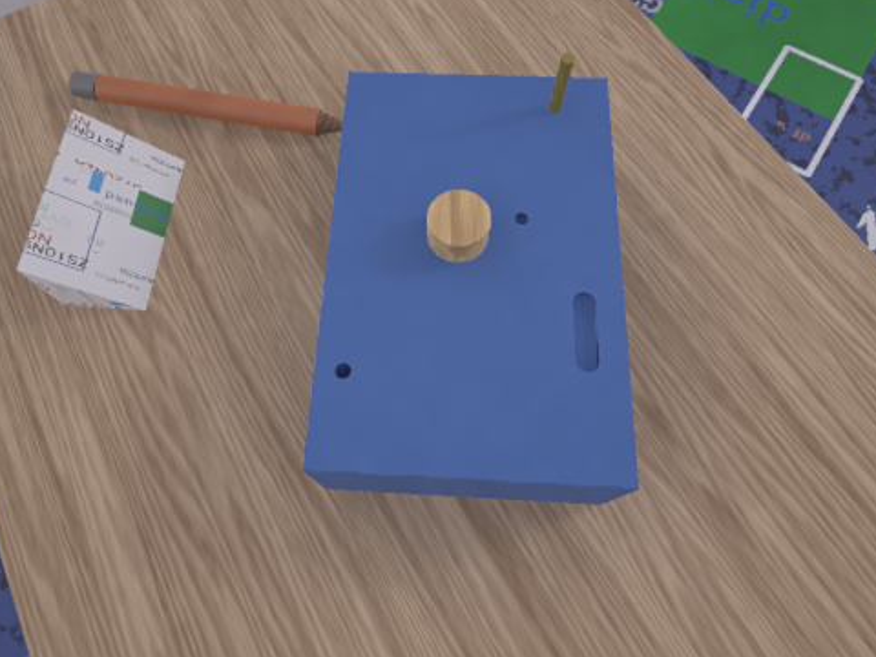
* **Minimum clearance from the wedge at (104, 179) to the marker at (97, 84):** 0.024 meters
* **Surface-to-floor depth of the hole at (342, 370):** 0.008 meters
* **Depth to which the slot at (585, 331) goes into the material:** 0.003 meters
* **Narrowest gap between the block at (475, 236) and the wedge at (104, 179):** 0.086 meters
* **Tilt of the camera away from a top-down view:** 19°
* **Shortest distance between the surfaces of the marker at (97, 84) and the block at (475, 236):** 0.005 meters
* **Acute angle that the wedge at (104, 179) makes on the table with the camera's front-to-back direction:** 3°
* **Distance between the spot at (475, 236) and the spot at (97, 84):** 0.221 meters
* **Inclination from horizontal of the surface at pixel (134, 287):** 45°
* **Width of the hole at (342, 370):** 0.006 meters
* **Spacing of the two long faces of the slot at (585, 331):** 0.008 meters
